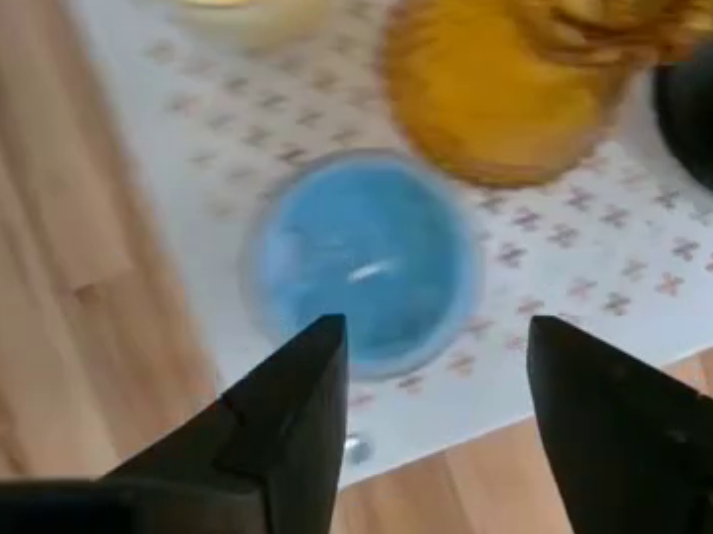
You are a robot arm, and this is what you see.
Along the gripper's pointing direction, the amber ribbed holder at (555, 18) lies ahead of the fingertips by 1.3 centimeters.
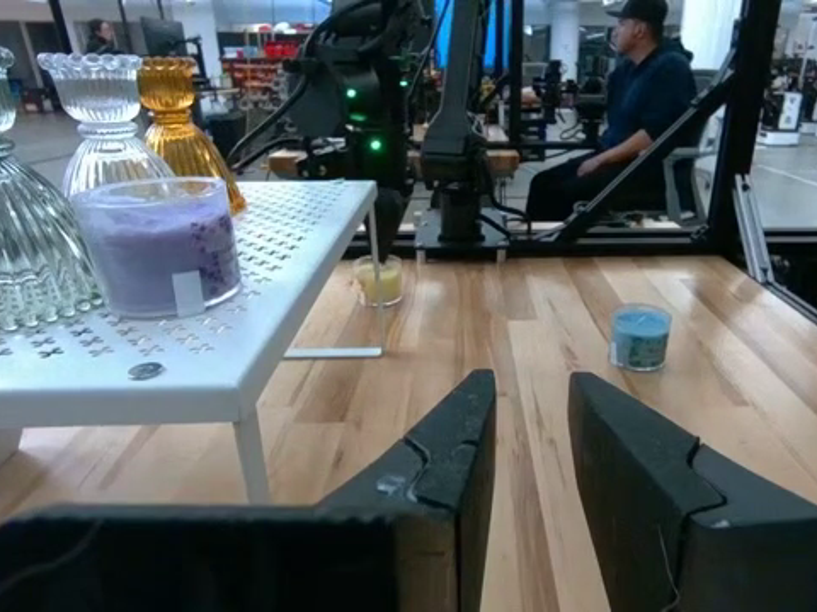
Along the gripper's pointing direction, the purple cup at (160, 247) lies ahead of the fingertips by 9.2 centimeters.
